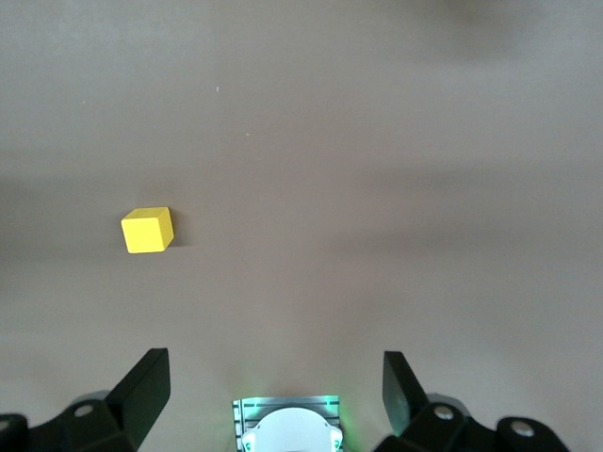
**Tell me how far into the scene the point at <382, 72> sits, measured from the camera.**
46.8 cm

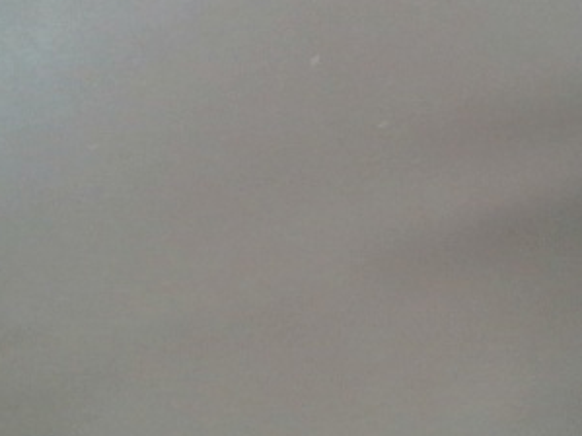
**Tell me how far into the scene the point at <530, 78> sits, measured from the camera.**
53.3 cm

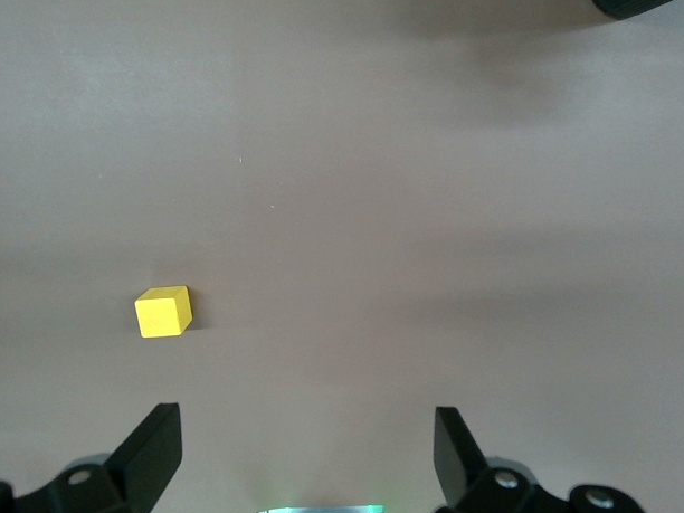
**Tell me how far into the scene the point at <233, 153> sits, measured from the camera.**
52.0 cm

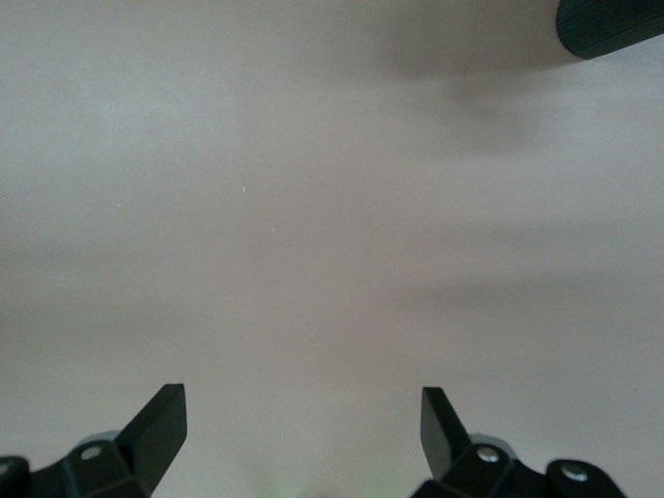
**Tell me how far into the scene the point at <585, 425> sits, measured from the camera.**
62.2 cm

